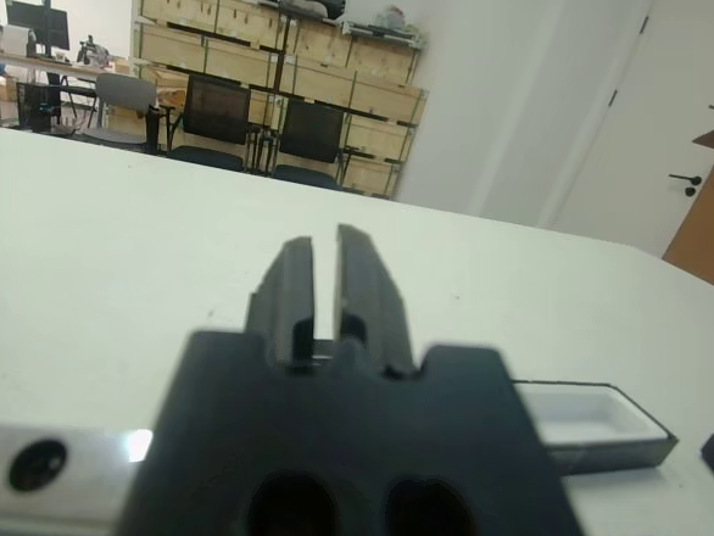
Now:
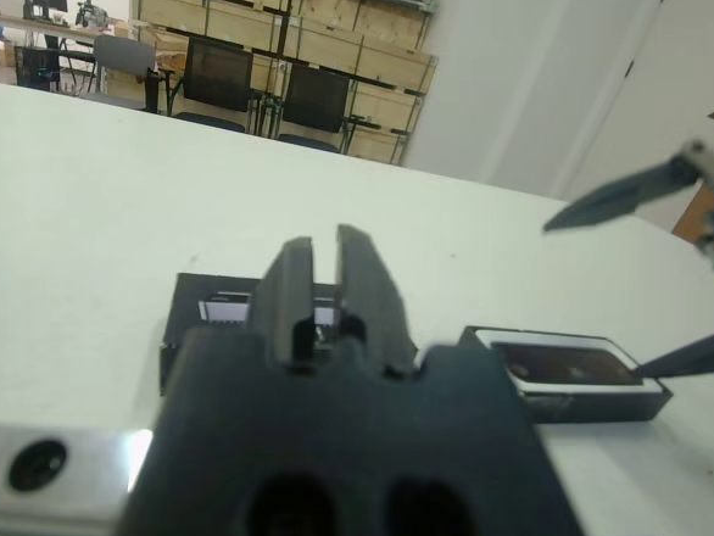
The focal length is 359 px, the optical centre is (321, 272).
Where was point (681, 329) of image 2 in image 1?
[681, 365]
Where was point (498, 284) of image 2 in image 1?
[502, 325]
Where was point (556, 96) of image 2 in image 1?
[542, 126]
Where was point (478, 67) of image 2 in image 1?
[466, 99]
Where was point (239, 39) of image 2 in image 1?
[237, 76]
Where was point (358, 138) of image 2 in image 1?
[353, 167]
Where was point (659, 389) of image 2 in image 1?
[665, 434]
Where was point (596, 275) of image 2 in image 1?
[595, 311]
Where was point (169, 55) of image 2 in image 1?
[170, 91]
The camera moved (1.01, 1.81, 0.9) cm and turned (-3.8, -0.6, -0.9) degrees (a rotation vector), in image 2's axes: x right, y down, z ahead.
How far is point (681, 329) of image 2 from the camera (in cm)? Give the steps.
In image 1: (681, 365)
Lens distortion: too large to triangulate
Depth by eye: about 32.1 cm
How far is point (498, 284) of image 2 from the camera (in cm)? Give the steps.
In image 1: (502, 325)
Lens distortion: small
Without the rotation = (502, 325) rotated by (3.8, 0.6, 0.9) degrees = (505, 304)
Parallax in y = 304 - 284 = 20 px
Pixels from centre = 304 - 272 = 32 px
Depth = (focal length * move down - pixels from centre * move ahead) / parallax = (359 * 1.81 - 32 * 0.9) / 20 = (649.79 - 28.8) / 20 = 620.99 / 20 = 31.0 cm
